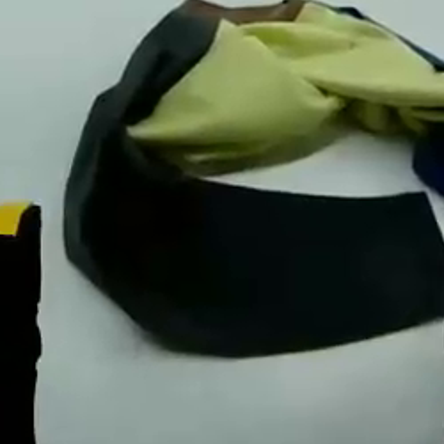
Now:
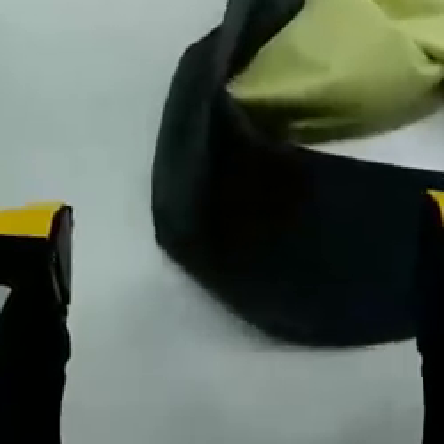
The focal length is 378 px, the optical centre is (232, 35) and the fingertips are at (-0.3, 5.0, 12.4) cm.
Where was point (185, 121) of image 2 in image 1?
[87, 161]
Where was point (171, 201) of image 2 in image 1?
[74, 230]
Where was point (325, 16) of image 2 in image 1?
[220, 63]
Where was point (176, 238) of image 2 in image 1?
[83, 262]
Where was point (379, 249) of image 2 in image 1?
[273, 267]
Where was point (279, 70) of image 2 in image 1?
[177, 113]
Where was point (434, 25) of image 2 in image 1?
[328, 62]
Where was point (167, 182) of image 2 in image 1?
[72, 214]
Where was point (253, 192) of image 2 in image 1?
[149, 218]
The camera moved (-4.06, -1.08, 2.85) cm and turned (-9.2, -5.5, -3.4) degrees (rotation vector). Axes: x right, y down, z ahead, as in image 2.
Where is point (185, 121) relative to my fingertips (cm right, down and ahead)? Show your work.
Match in image 1: (87, 161)
Lens distortion: too large to triangulate
Depth ≈ 17.0 cm
Right of the camera ≈ -2.2 cm
Down from the camera ≈ 4.0 cm
Offset = (right, down, depth) − fingertips = (-2.2, 4.0, 17.0) − (-0.3, 5.0, 12.4) = (-1.9, -1.0, 4.6) cm
Between the fingers? no
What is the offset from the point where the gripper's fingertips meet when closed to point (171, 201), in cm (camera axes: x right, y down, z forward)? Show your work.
Match in image 1: (74, 230)
Lens distortion: too large to triangulate
Depth ≈ 14.9 cm
Right of the camera ≈ -2.6 cm
Down from the camera ≈ 7.1 cm
Offset = (right, down, depth) − fingertips = (-2.6, 7.1, 14.9) − (-0.3, 5.0, 12.4) = (-2.3, 2.1, 2.5) cm
Between the fingers? no
